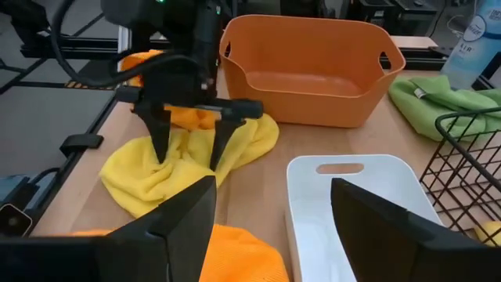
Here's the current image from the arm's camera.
Does the TCP fall short of the bin @ (315, 211) after 23 centimetres along its heading? (Y/N) N
Before grasping, in my camera's picture, do I need to go up or down to point straight at the bin @ (315, 211)? down
Which way should I jog the tool to line it up with the bin @ (315, 211), left or right? right
